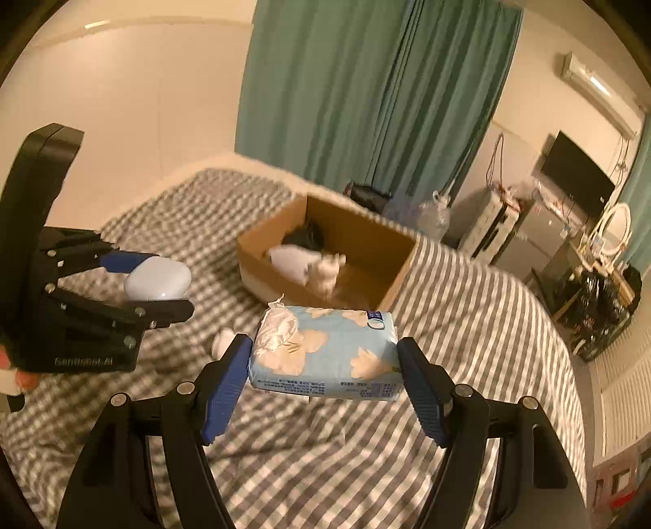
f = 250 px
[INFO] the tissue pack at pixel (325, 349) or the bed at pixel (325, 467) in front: tissue pack
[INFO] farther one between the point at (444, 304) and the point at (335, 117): point at (335, 117)
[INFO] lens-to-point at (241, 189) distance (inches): 23.5
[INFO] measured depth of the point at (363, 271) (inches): 19.0
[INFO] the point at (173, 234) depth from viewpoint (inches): 17.1
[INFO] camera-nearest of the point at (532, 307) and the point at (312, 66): point at (532, 307)
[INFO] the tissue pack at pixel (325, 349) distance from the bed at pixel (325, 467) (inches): 6.8
